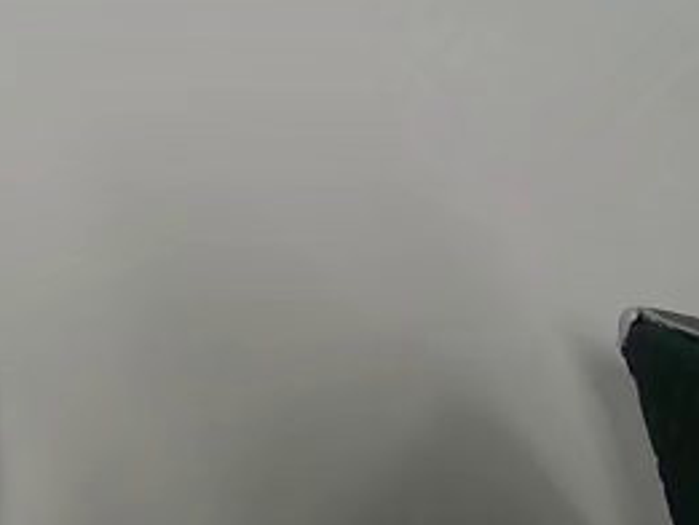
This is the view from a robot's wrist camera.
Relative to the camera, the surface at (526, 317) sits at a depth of 129 millimetres.
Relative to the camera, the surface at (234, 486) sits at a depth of 112 millimetres.
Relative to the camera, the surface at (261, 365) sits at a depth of 123 millimetres.
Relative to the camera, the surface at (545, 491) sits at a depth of 112 millimetres.
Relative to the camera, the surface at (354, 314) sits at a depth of 128 millimetres.
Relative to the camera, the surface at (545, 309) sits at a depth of 130 millimetres.
